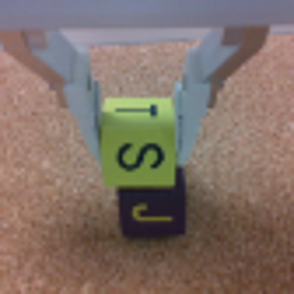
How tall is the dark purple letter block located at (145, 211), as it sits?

36 millimeters

